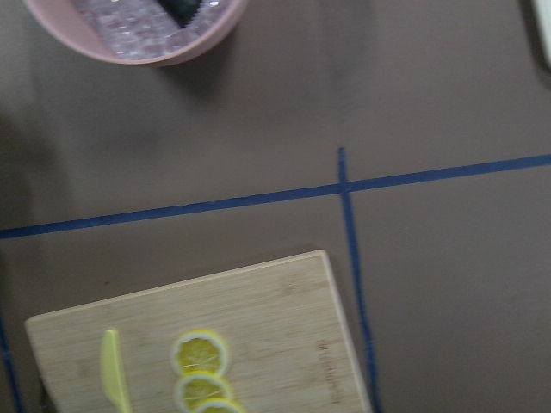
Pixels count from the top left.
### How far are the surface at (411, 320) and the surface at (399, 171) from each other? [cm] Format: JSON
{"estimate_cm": 15.0}

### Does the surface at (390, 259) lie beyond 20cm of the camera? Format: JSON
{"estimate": true}

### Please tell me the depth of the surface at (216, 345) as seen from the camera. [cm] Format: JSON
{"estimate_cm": 40.5}

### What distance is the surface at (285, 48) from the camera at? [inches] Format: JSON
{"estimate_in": 15.4}

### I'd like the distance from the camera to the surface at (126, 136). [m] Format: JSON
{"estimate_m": 0.415}

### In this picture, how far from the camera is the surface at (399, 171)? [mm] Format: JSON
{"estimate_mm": 390}

